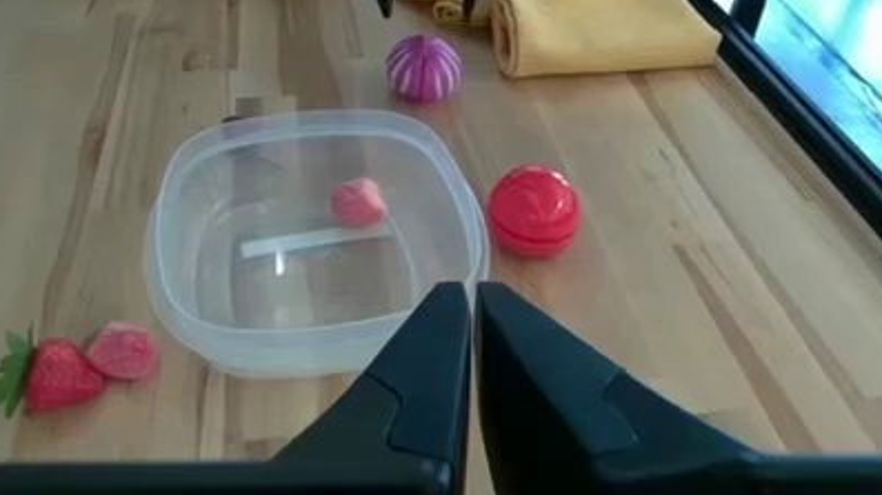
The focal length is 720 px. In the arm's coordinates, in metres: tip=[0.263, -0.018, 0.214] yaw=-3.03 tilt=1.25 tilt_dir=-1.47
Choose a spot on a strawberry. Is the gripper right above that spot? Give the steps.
Strawberry: pixel (47, 374)
Going straight down, the gripper lands: below the image
Offset right in the image ≈ -0.170 m
Offset up in the image ≈ 0.131 m
Image right, in the arm's axes = (cos(yaw), sin(yaw)) = (cos(-3.03), sin(-3.03)) = (-0.994, -0.111)
Image up, in the arm's axes = (-sin(yaw), cos(yaw)) = (0.111, -0.994)
Move = offset right × image right + offset up × image up = -0.170 × (-0.994, -0.111) + 0.131 × (0.111, -0.994) = (0.184, -0.111) m
New position = tip + move = (0.263, -0.018) + (0.184, -0.111) = (0.447, -0.129) m
Length of the move = √(0.184² + (-0.111)²) = 0.215 m
Lined up (within 0.02 m)? 0.215 ≥ 0.02, so no
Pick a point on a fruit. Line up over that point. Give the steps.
Fruit: pixel (121, 351)
Going straight down, the gripper lands: below the image
Offset right in the image ≈ -0.143 m
Offset up in the image ≈ 0.150 m
Image right, in the arm's axes = (cos(yaw), sin(yaw)) = (cos(-3.03), sin(-3.03)) = (-0.994, -0.111)
Image up, in the arm's axes = (-sin(yaw), cos(yaw)) = (0.111, -0.994)
Move = offset right × image right + offset up × image up = -0.143 × (-0.994, -0.111) + 0.150 × (0.111, -0.994) = (0.159, -0.133) m
New position = tip + move = (0.263, -0.018) + (0.159, -0.133) = (0.422, -0.151) m
Length of the move = √(0.159² + (-0.133)²) = 0.207 m
Lined up to begin with (within 0.02 m)? 0.207 ≥ 0.02, so no
